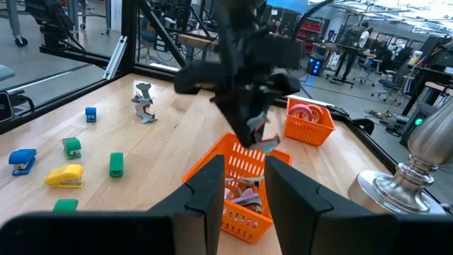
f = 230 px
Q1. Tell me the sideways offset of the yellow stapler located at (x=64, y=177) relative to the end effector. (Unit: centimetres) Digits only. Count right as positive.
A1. -20.3

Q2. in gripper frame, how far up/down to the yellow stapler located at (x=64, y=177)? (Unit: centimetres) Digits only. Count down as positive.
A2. 9.5

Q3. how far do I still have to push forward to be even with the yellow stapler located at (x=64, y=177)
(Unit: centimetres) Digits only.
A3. 13.6

